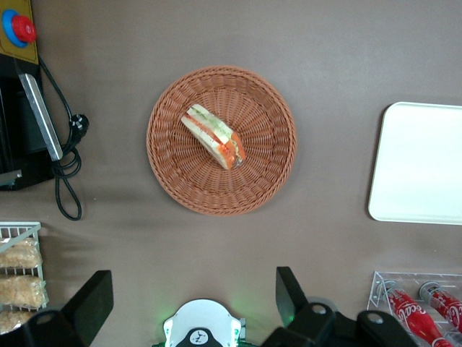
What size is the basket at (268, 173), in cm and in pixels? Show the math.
Physical size ≈ 29.2 cm
Edge pixels: (146, 140), (296, 140)
Size in the image = 296 - 146 = 150 px
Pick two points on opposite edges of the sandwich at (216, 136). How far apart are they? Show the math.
Physical size ≈ 14.9 cm
Edge pixels: (190, 107), (240, 163)
Size in the image = √((240 - 190)² + (163 - 107)²) = 75 px
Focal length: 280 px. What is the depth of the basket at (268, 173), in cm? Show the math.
Depth = focal length × physical size / size in the image = 280 × 29.2 / 150 = 54.5 cm
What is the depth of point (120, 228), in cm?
63.5
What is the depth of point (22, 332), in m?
0.094
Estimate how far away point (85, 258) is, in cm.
64.7
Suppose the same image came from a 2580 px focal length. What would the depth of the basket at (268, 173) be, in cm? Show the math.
Depth = focal length × physical size / size in the image = 2580 × 29.2 / 150 = 502.2 cm
